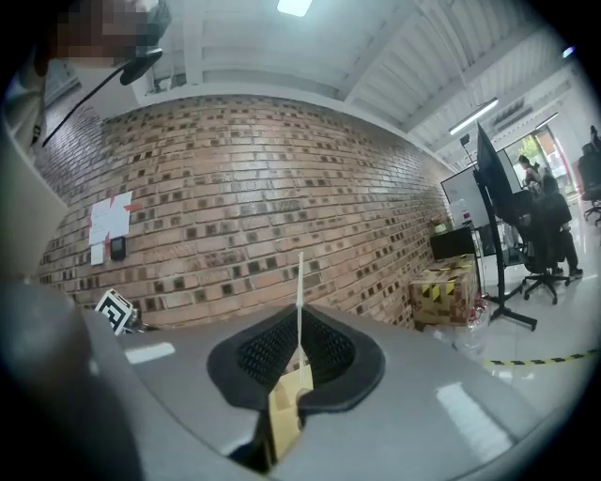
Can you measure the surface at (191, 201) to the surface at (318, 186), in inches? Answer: approximately 25.3 inches
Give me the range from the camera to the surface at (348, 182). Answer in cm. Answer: approximately 87.2 centimetres
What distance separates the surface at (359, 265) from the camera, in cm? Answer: approximately 74.1 centimetres
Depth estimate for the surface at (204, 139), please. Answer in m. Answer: approximately 0.598 metres
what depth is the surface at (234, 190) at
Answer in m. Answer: approximately 0.600 metres
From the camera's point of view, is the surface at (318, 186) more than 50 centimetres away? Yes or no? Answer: yes
